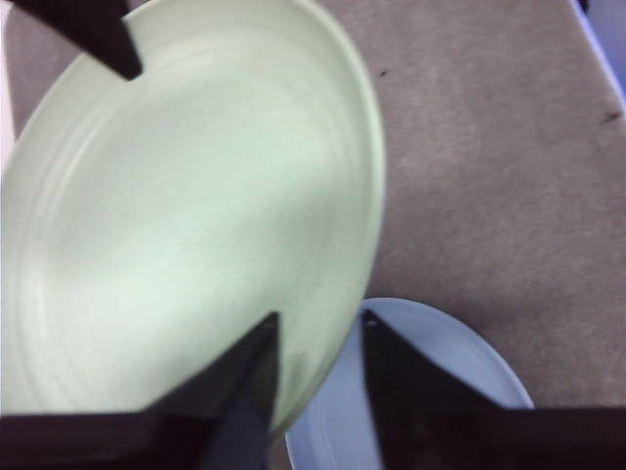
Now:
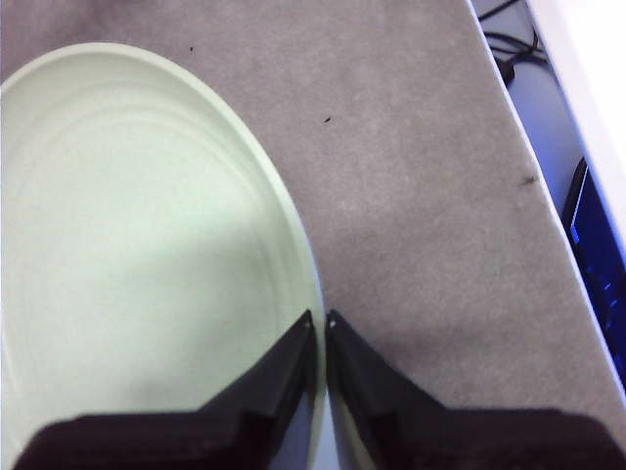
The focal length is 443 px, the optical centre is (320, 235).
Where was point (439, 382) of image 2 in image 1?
[516, 338]
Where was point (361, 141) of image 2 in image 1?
[420, 92]
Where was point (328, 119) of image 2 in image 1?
[383, 73]
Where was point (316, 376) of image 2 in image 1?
on the gripper
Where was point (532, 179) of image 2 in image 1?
[616, 115]
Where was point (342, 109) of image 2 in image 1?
[399, 60]
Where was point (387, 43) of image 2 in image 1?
out of view
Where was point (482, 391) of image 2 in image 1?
[564, 345]
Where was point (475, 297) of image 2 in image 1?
[554, 248]
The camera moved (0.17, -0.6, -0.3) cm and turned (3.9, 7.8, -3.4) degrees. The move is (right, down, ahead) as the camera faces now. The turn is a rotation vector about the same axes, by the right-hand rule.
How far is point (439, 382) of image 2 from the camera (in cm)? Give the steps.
In image 1: (516, 338)
Lens distortion: small
Without the rotation = (516, 338) rotated by (-3.9, -7.8, 3.4) degrees = (443, 374)
Parallax in y = 374 - 382 = -8 px, too small to triangulate
Depth by eye ≈ 30.1 cm
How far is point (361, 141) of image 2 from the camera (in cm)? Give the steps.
In image 1: (420, 92)
Lens distortion: small
Without the rotation = (420, 92) rotated by (-3.9, -7.8, 3.4) degrees = (364, 132)
Parallax in y = 132 - 141 = -9 px, too small to triangulate
Depth by eye ≈ 34.8 cm
